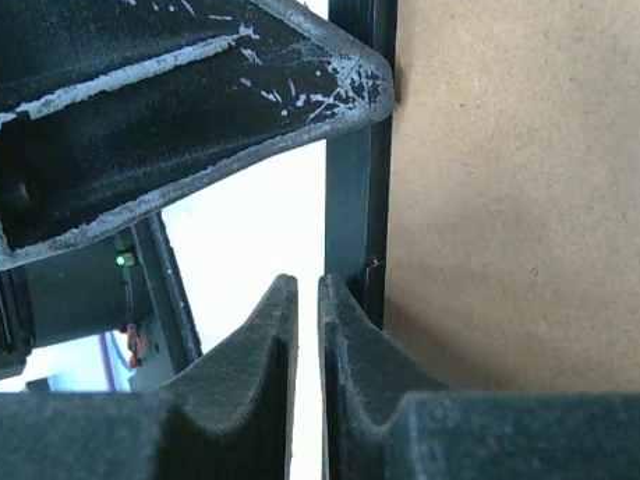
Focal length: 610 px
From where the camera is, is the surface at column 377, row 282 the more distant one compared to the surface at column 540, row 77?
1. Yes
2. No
1
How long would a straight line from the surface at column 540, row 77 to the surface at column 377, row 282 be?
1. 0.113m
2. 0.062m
2
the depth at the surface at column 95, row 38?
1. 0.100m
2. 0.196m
1
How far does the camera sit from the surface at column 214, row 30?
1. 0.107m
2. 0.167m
1
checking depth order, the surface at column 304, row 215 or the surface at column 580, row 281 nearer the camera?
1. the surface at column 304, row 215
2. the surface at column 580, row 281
2
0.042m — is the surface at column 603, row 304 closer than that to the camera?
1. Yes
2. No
2
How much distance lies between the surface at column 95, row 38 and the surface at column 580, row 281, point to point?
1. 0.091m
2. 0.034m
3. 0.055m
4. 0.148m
1
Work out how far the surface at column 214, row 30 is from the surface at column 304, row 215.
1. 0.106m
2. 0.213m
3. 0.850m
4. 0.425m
1
